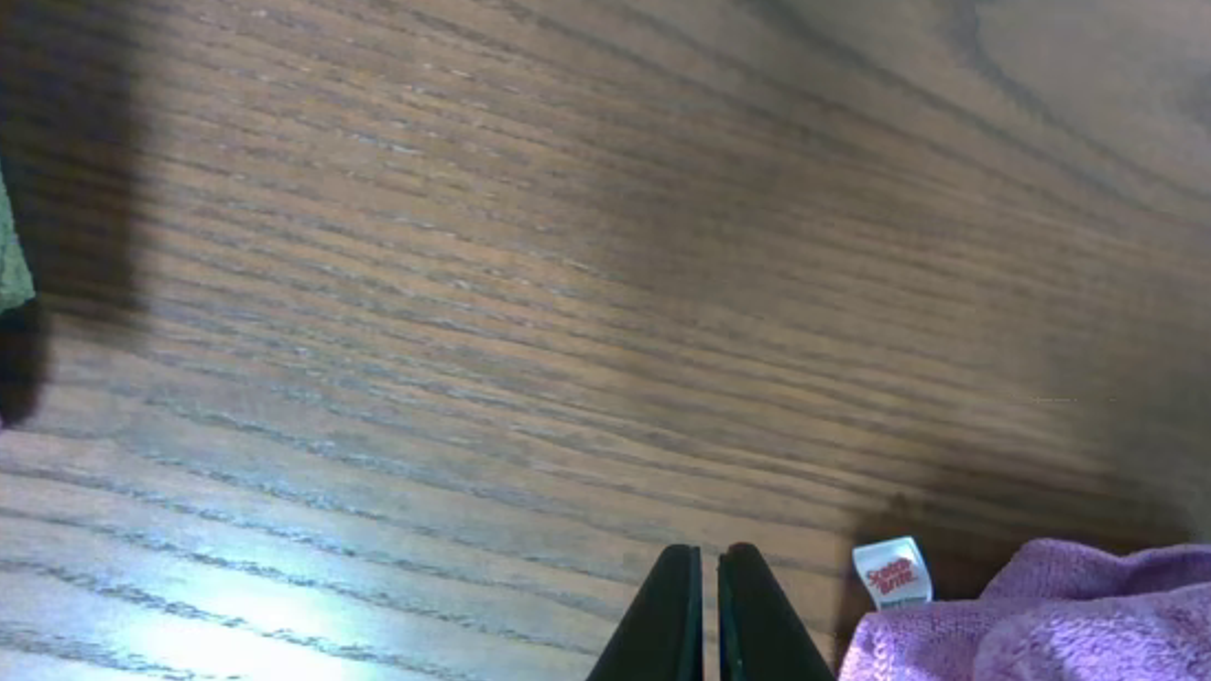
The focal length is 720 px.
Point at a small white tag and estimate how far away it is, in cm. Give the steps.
Pixel: (892, 567)
Edge pixels: (865, 581), (925, 567)
Apparent size = √((925 - 865)² + (581 - 567)²) = 62 px
True size ≈ 1.8 cm
Distance = focal length × true size / apparent size = 720 × 1.8 / 62 = 20.9 cm
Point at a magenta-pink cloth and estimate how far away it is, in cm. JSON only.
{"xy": [1141, 635], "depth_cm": 18.0}
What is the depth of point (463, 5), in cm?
19.4
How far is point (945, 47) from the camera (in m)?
0.231
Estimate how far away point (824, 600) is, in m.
0.213
